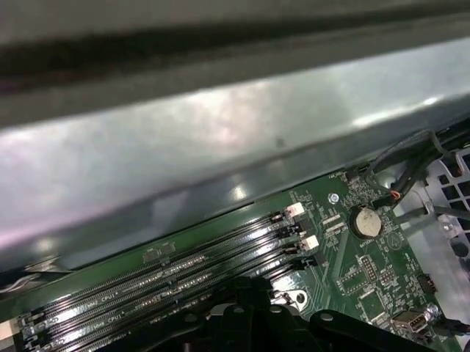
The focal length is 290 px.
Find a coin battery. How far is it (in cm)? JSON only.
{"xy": [365, 222], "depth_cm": 19.4}
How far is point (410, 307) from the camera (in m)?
0.193
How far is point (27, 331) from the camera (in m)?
0.124
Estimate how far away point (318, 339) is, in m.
0.100
